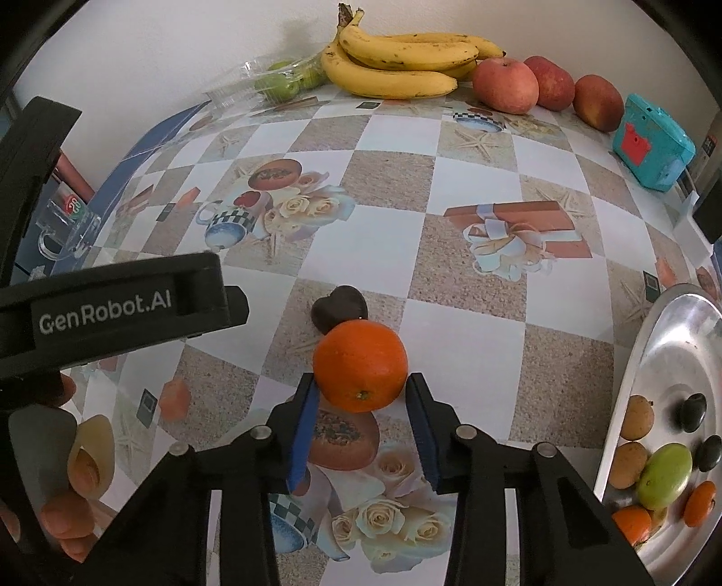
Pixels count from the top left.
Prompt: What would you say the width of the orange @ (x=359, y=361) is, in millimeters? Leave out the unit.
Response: 38

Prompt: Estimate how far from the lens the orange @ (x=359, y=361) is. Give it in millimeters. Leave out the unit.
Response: 101

